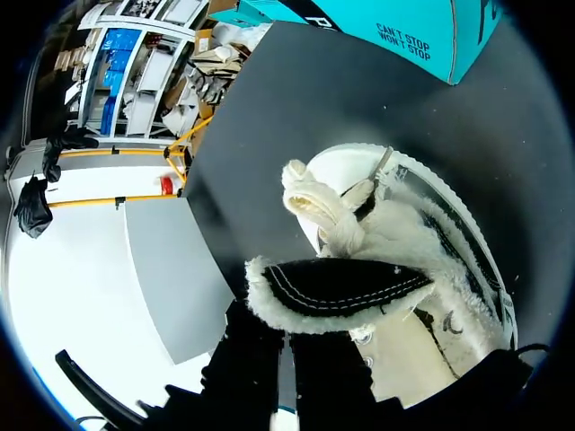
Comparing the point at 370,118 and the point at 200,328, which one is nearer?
the point at 370,118

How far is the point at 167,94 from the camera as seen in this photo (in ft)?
4.968

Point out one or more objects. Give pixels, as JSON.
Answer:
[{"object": "tongue", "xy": [337, 287]}, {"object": "shoe", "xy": [431, 260]}]

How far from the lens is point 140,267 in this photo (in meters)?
0.206

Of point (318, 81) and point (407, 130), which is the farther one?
point (318, 81)

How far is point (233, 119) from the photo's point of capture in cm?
24.2

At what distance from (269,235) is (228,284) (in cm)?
13.7

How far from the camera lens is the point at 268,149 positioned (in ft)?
0.669

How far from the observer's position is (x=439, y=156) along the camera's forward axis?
0.101m

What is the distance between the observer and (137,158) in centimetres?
140.1

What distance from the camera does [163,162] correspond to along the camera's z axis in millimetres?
1648

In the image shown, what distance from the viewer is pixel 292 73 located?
173 mm

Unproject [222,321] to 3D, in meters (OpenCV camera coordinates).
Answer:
(-0.097, 0.159, 0.232)

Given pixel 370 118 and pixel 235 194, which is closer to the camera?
pixel 370 118

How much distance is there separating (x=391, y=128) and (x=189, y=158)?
2034mm

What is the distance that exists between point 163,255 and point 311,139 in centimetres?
26.9

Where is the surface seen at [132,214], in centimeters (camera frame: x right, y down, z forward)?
(-27.6, 0.2, 25.1)

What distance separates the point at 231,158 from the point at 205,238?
0.156 m
